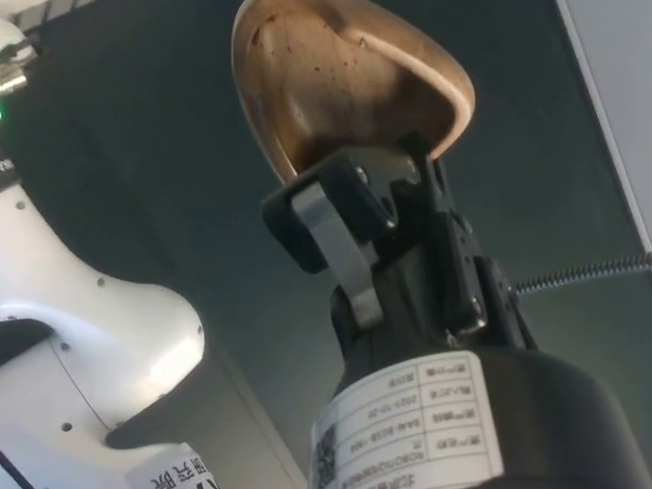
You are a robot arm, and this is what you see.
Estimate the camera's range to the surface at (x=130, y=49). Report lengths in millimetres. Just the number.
911
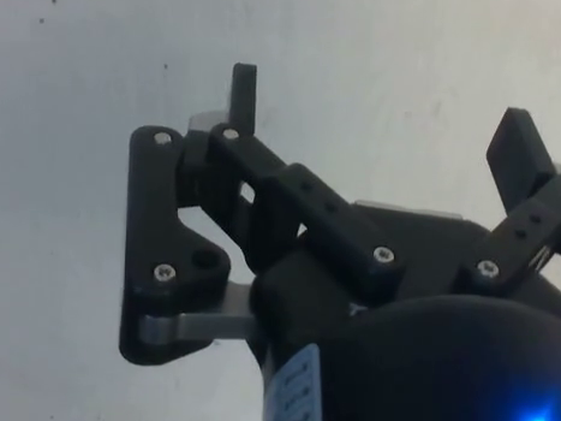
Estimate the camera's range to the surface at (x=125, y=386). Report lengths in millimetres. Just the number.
641
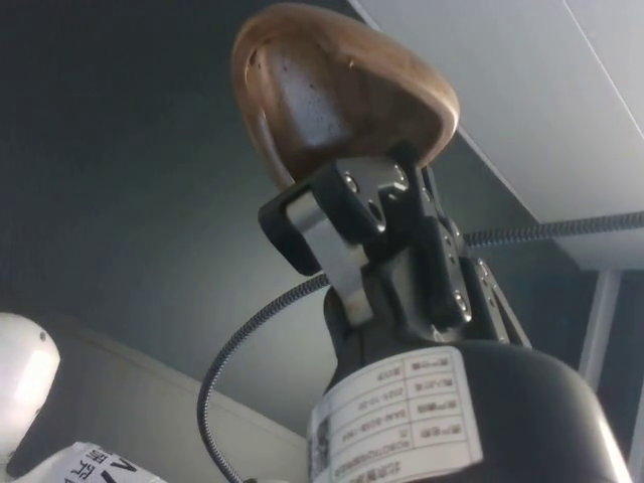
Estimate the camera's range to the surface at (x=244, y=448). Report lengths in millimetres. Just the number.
1171
